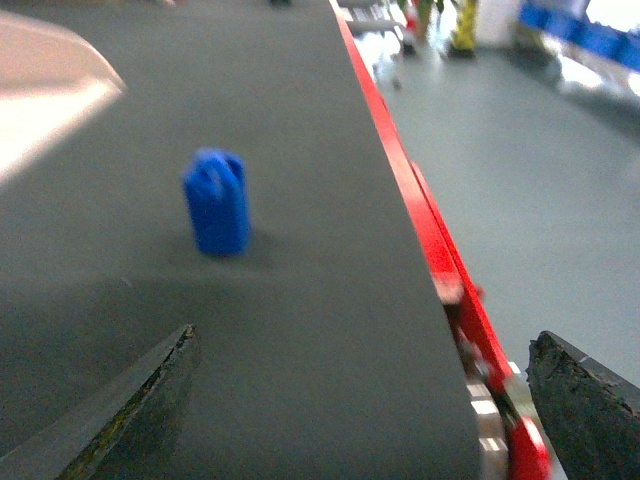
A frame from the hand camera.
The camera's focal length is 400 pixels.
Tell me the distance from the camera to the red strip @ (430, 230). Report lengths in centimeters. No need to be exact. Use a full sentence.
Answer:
The estimated depth of the red strip @ (430, 230) from the camera is 45cm.
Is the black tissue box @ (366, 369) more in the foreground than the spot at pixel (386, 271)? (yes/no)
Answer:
No black tissue box in view, so I can't say.
